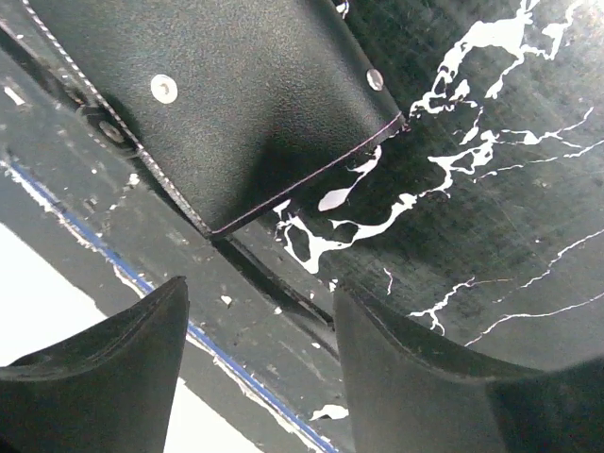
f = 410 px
Order pixel (500, 85) and pixel (518, 330) by distance to the camera: which is closest? pixel (500, 85)
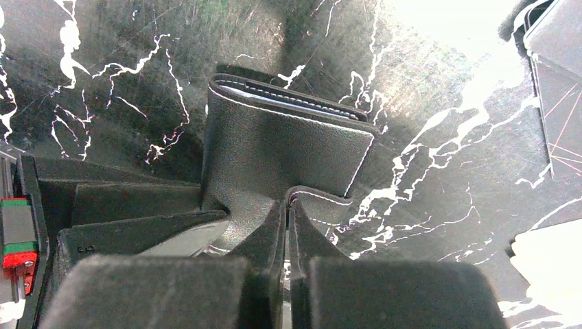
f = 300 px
Order pixel (407, 208) and pixel (303, 67) by distance to the camera: which is closest? pixel (303, 67)
